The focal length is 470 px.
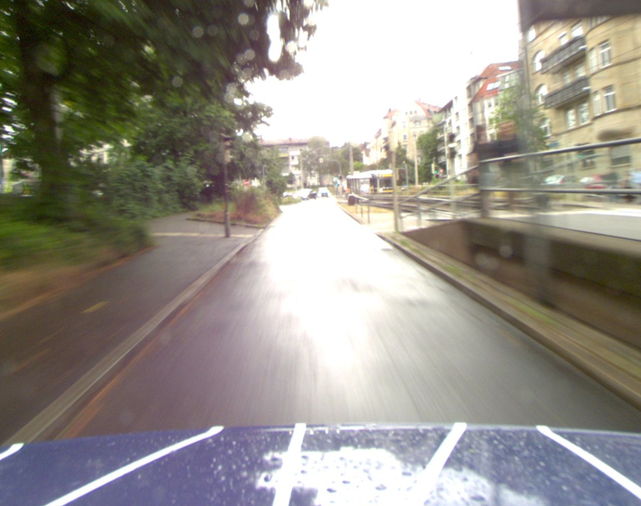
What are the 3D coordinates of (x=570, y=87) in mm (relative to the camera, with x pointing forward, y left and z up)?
(38657, -20619, 13855)

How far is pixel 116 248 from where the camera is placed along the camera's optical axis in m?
9.93

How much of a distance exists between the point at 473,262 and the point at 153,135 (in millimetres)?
24359

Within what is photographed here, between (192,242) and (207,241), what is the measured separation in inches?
17.7

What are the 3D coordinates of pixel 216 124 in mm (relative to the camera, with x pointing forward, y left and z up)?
(25697, 5980, 7258)

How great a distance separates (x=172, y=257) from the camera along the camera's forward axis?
11.0m

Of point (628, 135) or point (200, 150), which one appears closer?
point (200, 150)

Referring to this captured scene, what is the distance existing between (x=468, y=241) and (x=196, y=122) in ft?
90.4

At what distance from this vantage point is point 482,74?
254ft

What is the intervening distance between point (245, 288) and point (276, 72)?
396cm

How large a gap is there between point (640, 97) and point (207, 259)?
34.2 m

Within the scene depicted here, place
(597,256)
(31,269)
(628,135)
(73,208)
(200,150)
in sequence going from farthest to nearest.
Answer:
(628,135), (200,150), (73,208), (31,269), (597,256)

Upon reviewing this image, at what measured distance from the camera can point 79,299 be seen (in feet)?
23.4

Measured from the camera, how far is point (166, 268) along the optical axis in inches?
381

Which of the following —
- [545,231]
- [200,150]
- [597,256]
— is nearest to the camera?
[597,256]

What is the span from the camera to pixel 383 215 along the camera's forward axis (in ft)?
70.4

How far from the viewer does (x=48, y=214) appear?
32.7 feet

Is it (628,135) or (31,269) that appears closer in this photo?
(31,269)

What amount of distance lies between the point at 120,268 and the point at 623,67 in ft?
121

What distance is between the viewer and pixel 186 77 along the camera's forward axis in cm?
719

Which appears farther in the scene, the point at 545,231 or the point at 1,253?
the point at 1,253

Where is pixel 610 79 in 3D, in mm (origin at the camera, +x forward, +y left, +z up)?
(33644, -20776, 12614)

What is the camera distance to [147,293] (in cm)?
739
